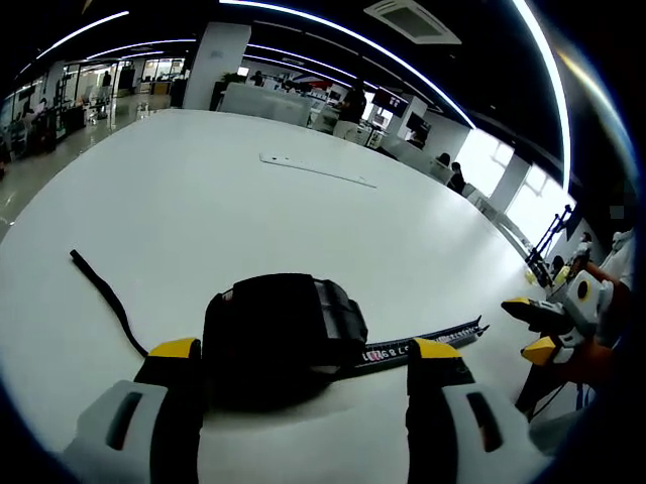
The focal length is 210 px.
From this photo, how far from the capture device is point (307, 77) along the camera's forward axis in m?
4.936

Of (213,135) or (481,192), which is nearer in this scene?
(213,135)

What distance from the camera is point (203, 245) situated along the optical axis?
0.190 metres

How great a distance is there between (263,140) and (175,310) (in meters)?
0.518

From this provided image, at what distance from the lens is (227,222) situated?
228 millimetres

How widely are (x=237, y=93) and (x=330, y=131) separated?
233.1 cm

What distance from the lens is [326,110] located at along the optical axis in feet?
8.682

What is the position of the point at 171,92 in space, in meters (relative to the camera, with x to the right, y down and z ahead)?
(-3.256, -3.483, 3.015)

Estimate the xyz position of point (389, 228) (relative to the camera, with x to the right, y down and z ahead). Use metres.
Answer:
(0.132, -0.031, 0.363)

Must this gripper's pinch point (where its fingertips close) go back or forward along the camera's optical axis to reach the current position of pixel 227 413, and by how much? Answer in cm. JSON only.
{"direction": "back", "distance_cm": 2.2}

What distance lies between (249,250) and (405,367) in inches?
7.47

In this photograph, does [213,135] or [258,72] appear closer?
[213,135]

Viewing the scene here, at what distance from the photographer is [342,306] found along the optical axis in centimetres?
9.4

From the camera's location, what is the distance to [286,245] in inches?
9.20

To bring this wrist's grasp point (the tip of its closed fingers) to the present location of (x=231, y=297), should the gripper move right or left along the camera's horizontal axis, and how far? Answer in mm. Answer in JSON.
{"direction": "left", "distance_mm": 41}

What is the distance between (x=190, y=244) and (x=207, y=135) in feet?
1.341

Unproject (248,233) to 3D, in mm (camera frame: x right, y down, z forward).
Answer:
(-73, -14, 227)

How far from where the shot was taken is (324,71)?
483.5 cm

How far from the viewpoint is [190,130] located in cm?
44.4

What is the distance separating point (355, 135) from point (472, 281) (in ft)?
9.330

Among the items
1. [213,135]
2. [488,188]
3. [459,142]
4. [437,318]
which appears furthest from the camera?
[459,142]

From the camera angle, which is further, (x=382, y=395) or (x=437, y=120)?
(x=437, y=120)

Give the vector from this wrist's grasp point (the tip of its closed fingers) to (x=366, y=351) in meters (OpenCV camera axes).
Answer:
(0.039, 0.029, 0.041)

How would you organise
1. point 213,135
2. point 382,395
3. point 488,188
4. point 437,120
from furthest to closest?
point 437,120
point 488,188
point 213,135
point 382,395

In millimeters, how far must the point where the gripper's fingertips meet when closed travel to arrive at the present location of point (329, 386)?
48

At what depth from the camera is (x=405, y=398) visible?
135mm

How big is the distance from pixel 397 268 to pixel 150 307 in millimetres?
283
